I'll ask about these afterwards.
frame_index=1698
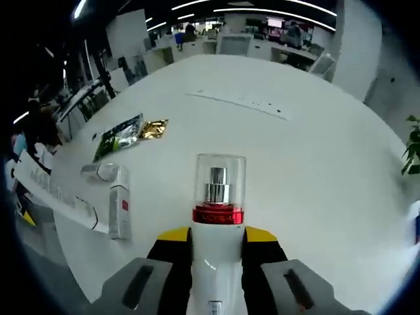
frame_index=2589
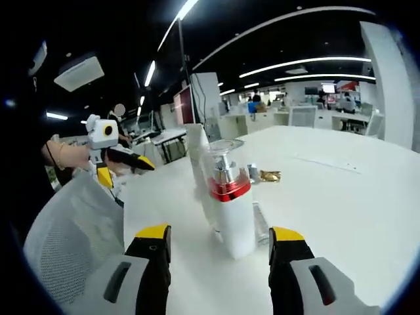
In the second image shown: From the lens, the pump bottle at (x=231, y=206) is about 12.7 centimetres away.
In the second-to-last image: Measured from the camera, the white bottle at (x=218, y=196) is 8.8 centimetres away.
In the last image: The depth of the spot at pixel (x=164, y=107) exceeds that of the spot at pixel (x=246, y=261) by 469.6 centimetres.
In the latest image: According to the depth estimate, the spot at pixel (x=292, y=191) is 29.0 centimetres from the camera.
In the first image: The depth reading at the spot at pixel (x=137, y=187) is 20.2 centimetres.
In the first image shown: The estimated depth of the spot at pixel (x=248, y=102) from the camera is 32.3 centimetres.
